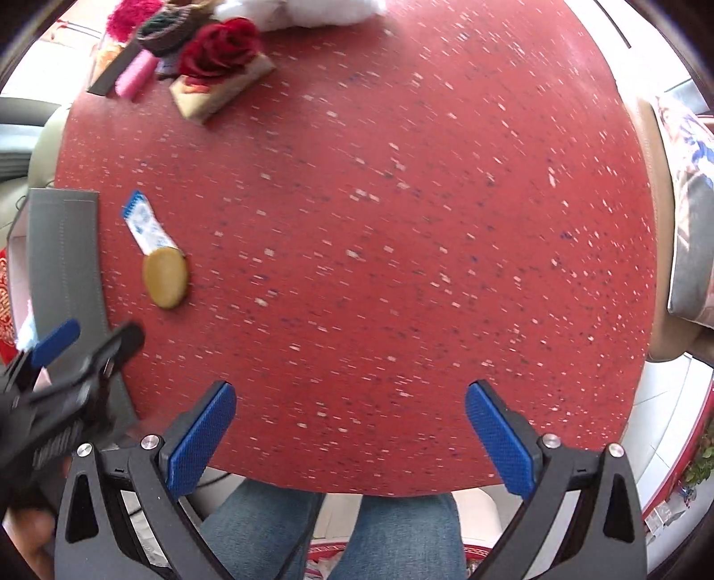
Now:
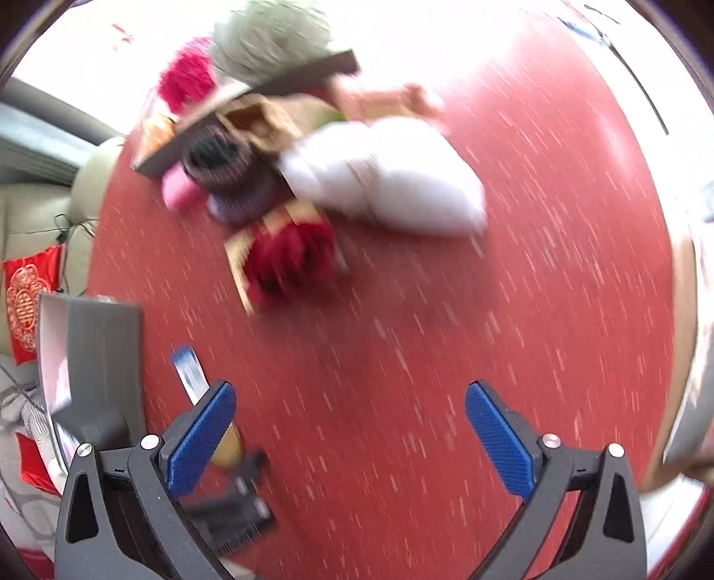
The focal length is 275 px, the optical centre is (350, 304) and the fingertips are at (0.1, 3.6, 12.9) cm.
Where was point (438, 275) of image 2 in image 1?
[355, 51]
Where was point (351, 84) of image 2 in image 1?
out of view
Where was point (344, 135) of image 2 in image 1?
out of view
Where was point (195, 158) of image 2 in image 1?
[146, 30]
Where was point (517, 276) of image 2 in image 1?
[433, 46]
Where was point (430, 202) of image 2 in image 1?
[339, 0]
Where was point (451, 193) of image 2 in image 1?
out of view
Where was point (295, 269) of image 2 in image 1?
[224, 49]
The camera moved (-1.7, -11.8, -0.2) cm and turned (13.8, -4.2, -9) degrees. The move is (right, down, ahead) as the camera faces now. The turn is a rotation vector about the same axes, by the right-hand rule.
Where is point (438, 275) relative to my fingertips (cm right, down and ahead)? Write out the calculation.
Match in image 1: (355, 51)
Lens distortion: too large to triangulate
Depth by eye ~ 17.0 cm
Right of the camera ~ 5.7 cm
Down from the camera ~ -1.9 cm
Offset = (right, down, depth) - fingertips = (5.7, -1.9, 17.0) - (0.1, 3.6, 12.9) = (5.6, -5.5, 4.1) cm
Between the fingers? no
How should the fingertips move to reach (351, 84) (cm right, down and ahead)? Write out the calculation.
Match in image 1: out of view, so can't triangulate
Depth by eye ~ 14.5 cm
Right of the camera ~ 0.1 cm
Down from the camera ~ -15.3 cm
Offset = (right, down, depth) - fingertips = (0.1, -15.3, 14.5) - (0.1, 3.6, 12.9) = (0.0, -18.9, 1.6) cm
Between the fingers? no
